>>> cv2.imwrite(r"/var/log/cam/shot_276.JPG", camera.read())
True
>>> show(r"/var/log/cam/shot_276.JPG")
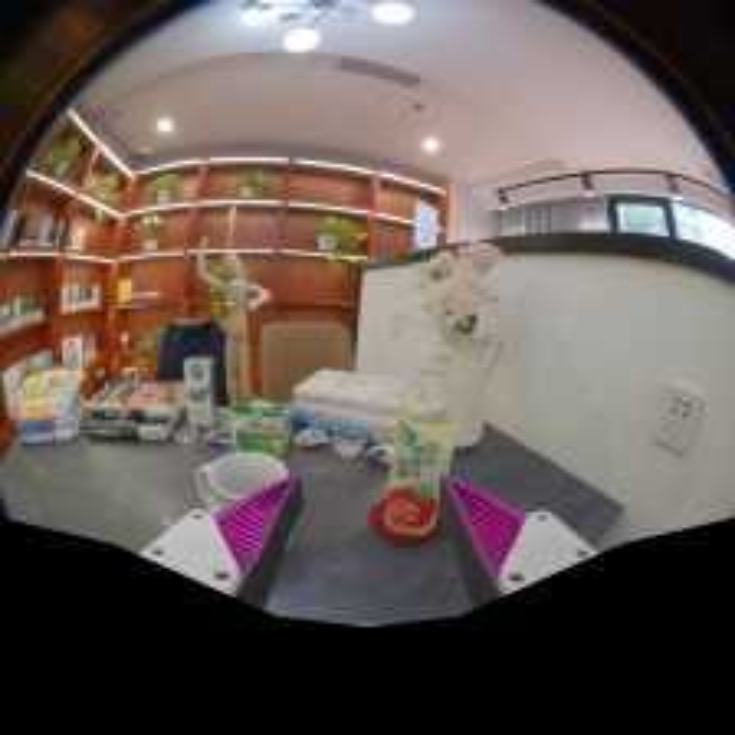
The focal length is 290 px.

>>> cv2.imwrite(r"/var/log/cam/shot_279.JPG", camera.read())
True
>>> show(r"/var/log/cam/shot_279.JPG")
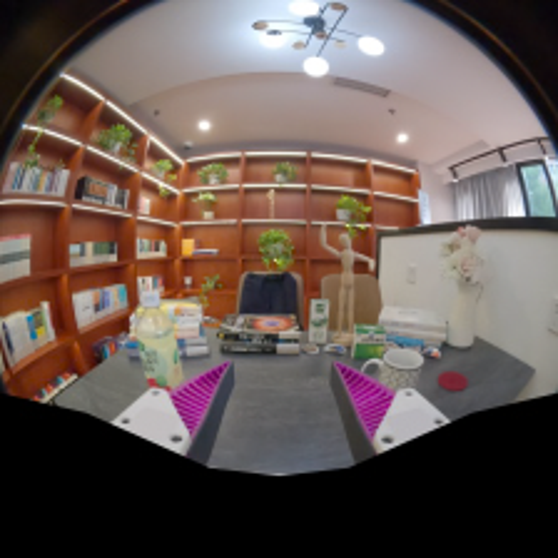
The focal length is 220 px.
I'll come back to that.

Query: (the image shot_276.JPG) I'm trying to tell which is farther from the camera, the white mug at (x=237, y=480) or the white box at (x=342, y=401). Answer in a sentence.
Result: The white box is deeper.
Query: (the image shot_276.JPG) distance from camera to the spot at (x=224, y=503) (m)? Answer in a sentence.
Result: It's 0.205 m away.
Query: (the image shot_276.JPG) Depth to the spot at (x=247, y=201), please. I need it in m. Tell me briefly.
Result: 1.955 m.
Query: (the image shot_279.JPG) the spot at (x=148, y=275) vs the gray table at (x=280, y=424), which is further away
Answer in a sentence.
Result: It's the spot at (x=148, y=275).
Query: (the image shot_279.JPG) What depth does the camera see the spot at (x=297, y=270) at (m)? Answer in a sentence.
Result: It's about 2.639 m away.
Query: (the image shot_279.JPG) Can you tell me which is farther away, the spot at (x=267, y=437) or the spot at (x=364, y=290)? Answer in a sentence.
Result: I think the spot at (x=364, y=290).
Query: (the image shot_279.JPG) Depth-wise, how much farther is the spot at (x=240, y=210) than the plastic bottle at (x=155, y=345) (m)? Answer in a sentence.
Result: The spot at (x=240, y=210) is farther by 2.207 m.
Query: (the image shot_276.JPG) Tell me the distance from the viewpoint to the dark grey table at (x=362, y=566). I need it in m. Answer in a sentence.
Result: I'd say 0.241 m.
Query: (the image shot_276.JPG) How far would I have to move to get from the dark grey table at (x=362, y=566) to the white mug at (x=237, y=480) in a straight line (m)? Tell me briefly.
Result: Straight line: 0.156 m.
